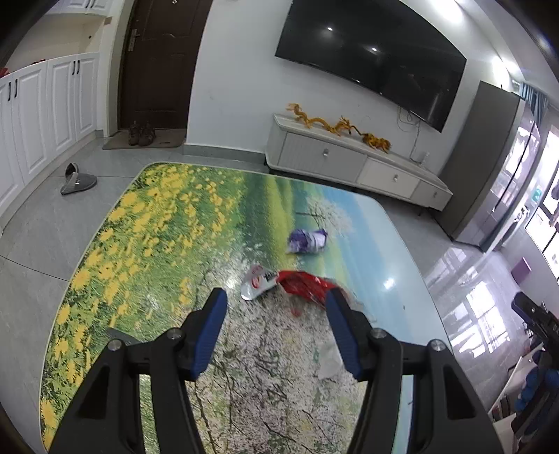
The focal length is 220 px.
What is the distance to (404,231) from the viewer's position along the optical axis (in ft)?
4.71

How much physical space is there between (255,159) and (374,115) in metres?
1.00

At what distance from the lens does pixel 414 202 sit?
1.63 m

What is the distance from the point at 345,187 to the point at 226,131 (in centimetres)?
102.0

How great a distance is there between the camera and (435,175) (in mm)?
1655

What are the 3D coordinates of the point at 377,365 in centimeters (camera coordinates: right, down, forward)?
(3.5, 4.5, 5.8)

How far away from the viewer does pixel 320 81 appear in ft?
3.80

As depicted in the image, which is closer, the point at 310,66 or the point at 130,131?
the point at 310,66

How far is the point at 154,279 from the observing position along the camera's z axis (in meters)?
0.23

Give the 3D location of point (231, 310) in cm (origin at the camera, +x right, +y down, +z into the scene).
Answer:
(-5.1, 8.6, 23.1)

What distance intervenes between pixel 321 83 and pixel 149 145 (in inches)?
56.27

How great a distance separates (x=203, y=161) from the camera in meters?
1.42

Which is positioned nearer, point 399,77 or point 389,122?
point 399,77

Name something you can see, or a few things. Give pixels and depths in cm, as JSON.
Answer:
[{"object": "glossy printed table", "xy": [157, 227], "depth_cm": 28.9}]

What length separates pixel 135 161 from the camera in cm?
125.5

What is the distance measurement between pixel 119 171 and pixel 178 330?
1562mm

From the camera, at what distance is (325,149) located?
4.081 ft

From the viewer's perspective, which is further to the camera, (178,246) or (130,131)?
(130,131)
